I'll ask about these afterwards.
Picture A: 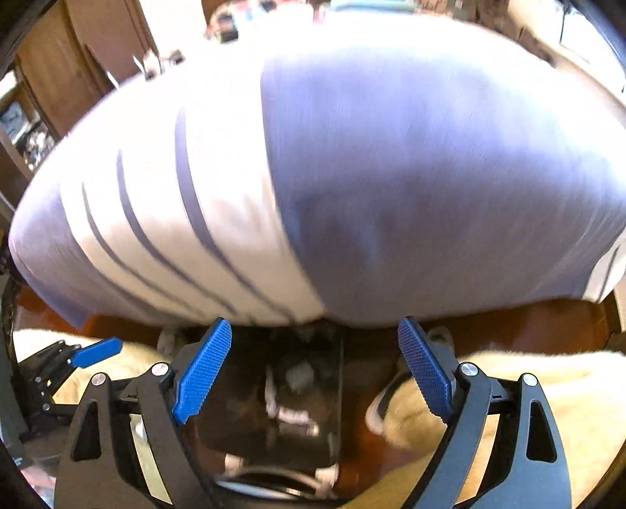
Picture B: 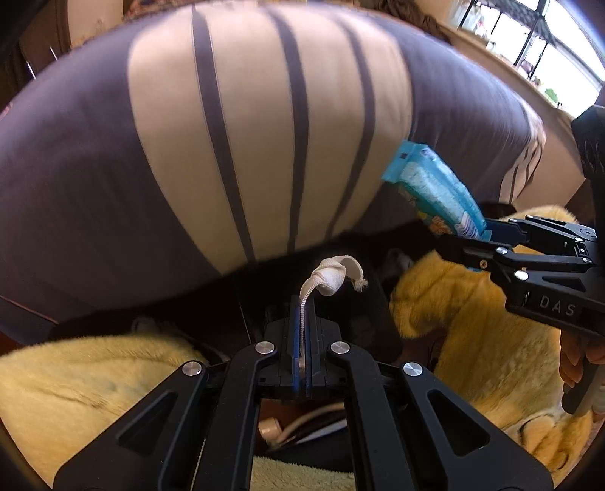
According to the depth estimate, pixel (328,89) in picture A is 91 mm from the camera.
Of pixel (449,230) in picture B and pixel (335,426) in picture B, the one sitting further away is pixel (335,426) in picture B.
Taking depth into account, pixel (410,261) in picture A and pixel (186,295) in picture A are 198 mm apart.
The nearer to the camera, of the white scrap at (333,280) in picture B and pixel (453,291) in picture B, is the white scrap at (333,280) in picture B.
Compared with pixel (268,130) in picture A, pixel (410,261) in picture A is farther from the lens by 38 mm.
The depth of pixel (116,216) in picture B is 124 mm.
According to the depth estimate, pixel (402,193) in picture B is 132 mm from the camera.
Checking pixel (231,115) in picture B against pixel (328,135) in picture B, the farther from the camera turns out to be pixel (328,135) in picture B.
